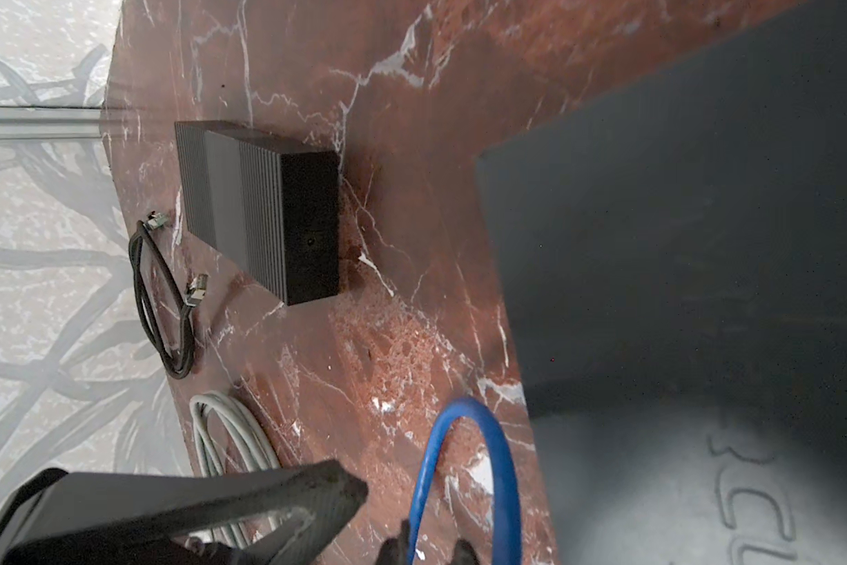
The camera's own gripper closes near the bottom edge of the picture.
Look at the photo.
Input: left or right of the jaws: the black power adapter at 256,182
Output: left
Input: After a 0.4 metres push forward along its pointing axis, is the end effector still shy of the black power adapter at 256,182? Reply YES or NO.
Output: NO
